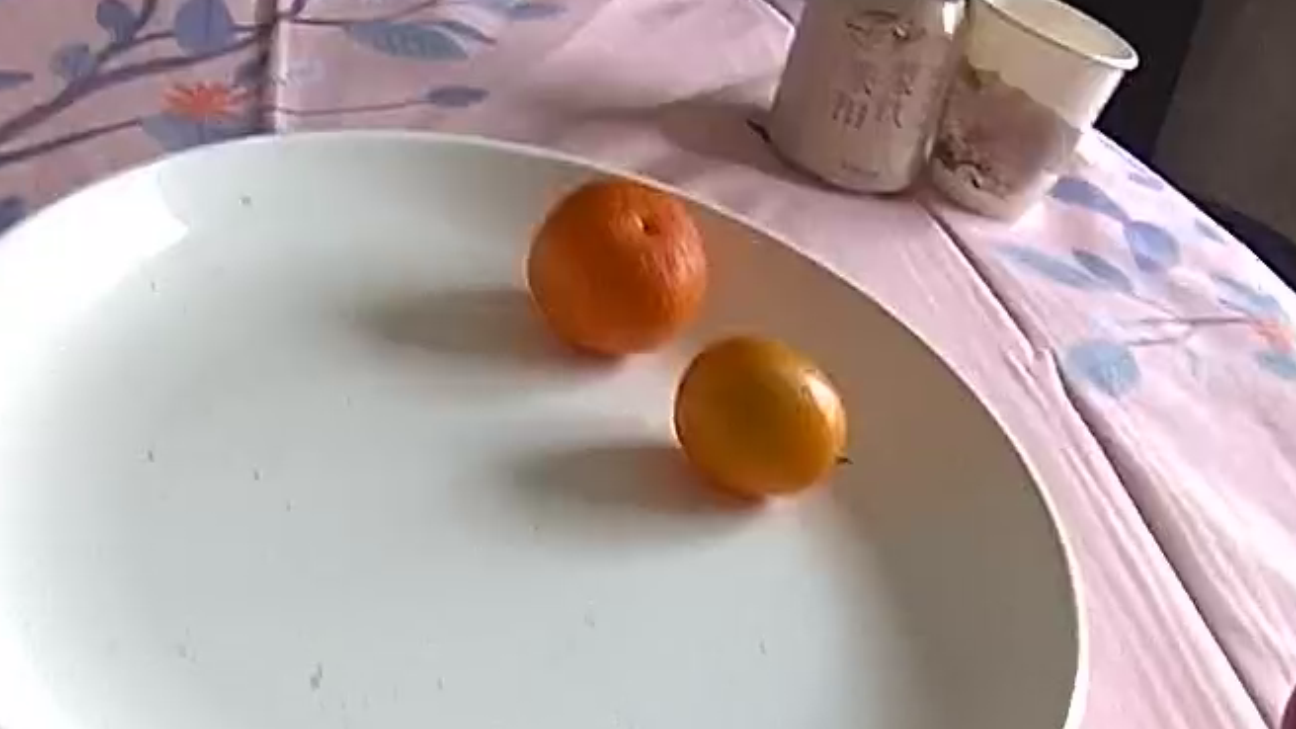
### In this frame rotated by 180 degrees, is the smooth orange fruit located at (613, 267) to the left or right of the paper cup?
right

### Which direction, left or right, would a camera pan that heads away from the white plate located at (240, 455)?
right

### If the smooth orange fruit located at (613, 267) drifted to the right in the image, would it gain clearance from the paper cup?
no

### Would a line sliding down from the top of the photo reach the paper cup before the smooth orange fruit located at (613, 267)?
yes

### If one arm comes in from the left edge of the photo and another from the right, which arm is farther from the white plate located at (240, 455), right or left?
right

